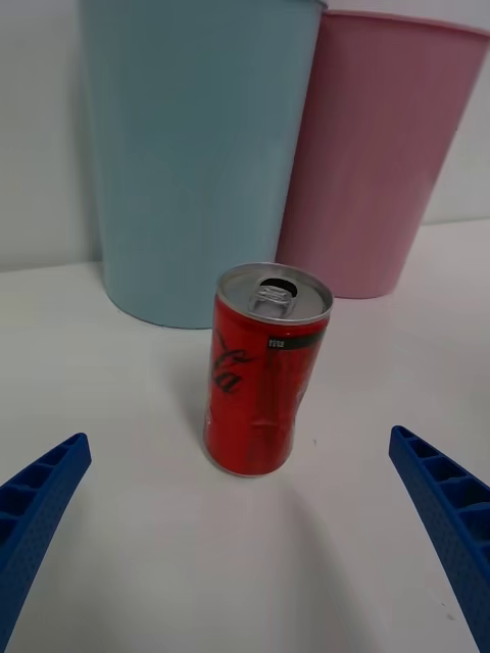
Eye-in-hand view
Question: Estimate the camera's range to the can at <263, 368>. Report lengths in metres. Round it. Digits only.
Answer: 0.17

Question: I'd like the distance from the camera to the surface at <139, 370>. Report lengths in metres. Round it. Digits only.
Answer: 0.28

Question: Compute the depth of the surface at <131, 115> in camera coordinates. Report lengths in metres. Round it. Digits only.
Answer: 0.24

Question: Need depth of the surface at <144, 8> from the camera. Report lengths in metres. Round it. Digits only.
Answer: 0.21

